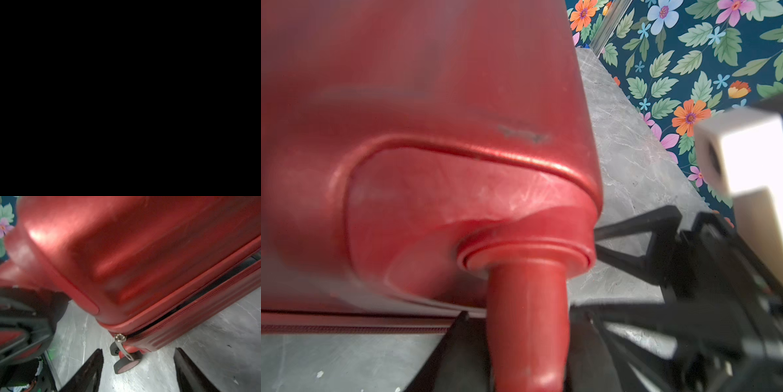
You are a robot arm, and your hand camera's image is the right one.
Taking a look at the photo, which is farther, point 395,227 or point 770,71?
point 770,71

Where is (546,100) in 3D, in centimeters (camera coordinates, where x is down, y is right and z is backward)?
(-2.9, 0.8, -7.0)

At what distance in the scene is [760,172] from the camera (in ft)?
0.309

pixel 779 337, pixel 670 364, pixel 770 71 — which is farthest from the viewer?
pixel 770 71

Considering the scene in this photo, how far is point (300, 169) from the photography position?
0.172 feet

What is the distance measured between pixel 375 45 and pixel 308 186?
4.1 cm

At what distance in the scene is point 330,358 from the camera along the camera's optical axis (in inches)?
8.40

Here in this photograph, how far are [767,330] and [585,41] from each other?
2.764 ft

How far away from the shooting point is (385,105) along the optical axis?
0.055 metres

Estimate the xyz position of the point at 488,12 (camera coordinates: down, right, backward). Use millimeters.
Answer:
(-63, -12, -81)

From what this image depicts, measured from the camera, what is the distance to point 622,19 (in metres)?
0.644

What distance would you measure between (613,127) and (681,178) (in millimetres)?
215

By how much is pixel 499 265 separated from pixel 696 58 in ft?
2.350

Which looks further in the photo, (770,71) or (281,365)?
(770,71)

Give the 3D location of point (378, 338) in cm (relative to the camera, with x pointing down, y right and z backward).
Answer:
(13.8, -14.8, -23.0)

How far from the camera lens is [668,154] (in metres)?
0.586

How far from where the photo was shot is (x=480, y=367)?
6.2 centimetres

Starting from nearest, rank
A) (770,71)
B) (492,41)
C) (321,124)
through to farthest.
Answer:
(321,124) → (492,41) → (770,71)

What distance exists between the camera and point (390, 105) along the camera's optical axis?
5.5 cm

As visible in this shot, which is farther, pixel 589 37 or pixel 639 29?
pixel 589 37

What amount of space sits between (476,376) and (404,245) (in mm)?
39

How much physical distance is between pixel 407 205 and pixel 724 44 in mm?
719

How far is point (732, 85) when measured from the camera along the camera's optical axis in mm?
484
